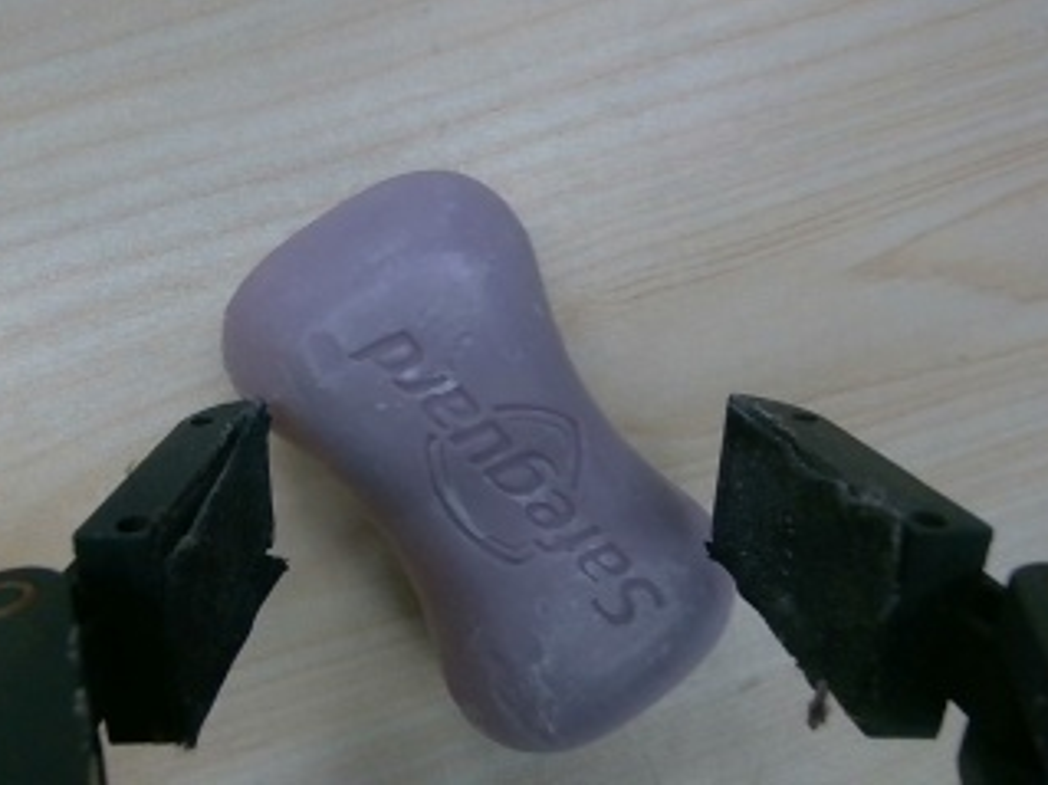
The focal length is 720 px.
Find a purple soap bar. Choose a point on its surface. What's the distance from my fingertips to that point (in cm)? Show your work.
Where the fingertips would meet: pixel (501, 438), depth ~ 11.4 cm
Purple soap bar: pixel (395, 349), depth ~ 10.3 cm
Ahead = object depth - fingertip depth = 10.3 - 11.4 = -1.1 cm
Right of the fingertips ~ -1.6 cm
Down from the fingertips ~ -1.3 cm
Straight-line distance = sqrt(ahead**2 + right**2 + down**2) = sqrt((-1.1)**2 + (-1.6)**2 + (-1.3)**2) = 2.3 cm
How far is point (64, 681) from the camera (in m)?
0.055
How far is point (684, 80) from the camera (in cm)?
13.8
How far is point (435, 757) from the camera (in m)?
0.134
